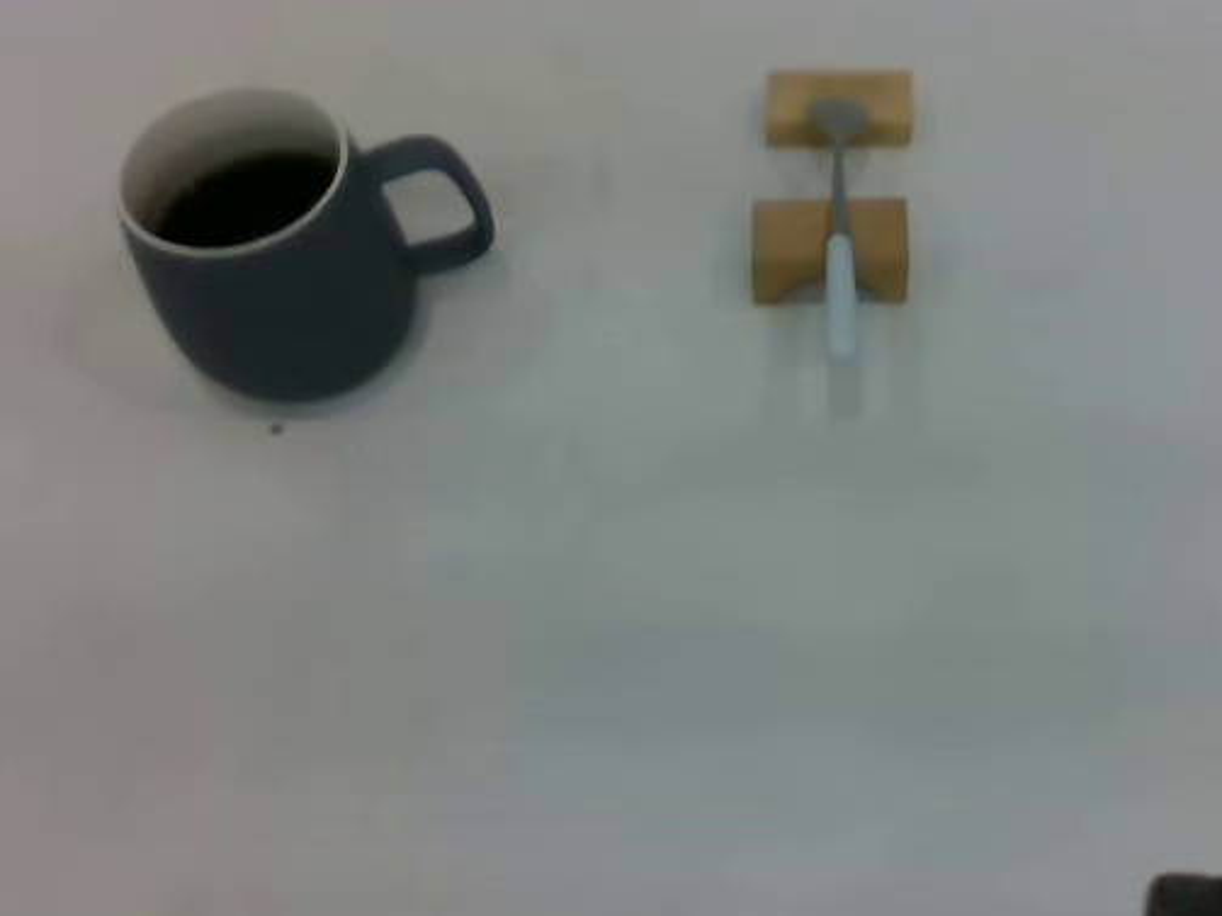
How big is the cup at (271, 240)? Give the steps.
Physical size ≈ 10.0 cm
Endpoints: (180, 347), (356, 143)
Size in the image = √((356 - 180)² + (347 - 143)²) = 269 px
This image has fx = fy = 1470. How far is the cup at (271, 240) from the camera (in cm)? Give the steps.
Distance from the camera = focal length · physical size / size in the image = 1470 · 10.0 / 269 = 54.6 cm
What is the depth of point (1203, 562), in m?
0.531
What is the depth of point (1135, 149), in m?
0.626
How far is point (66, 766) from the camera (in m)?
0.498
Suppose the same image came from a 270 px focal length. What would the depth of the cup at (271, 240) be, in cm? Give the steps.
Distance from the camera = focal length · physical size / size in the image = 270 · 10.0 / 269 = 10.0 cm
